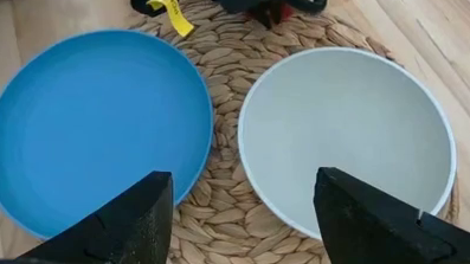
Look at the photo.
<question>Which direction, left or right, aligns the end effector with the white bowl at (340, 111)?</question>
<answer>right</answer>
<question>Which direction, left or right, aligns the end effector with the blue plate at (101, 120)?</question>
<answer>left</answer>
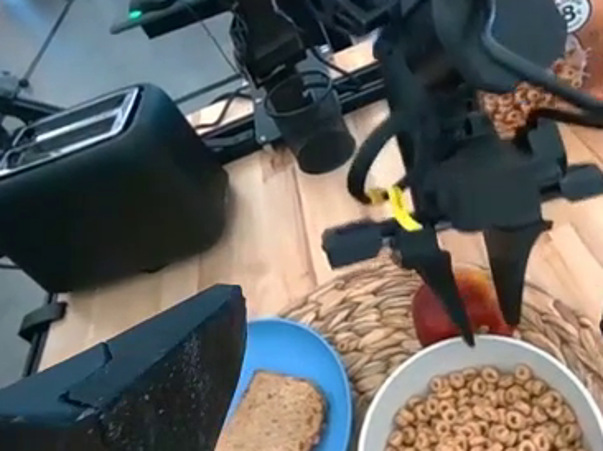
<question>Which direction, left or right, aligns the end effector with the bowl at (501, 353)?</question>
<answer>right</answer>
<question>Which direction, left or right, aligns the end effector with the round woven straw placemat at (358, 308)?</question>
<answer>left</answer>
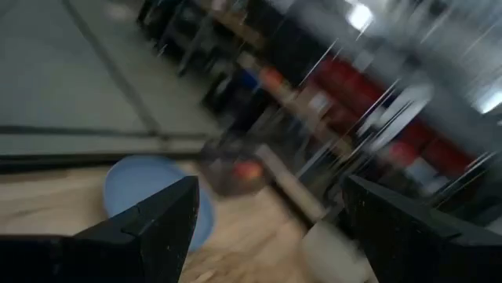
<question>Which direction, left or right, aligns the end effector with the blue plate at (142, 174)?</question>
<answer>left</answer>
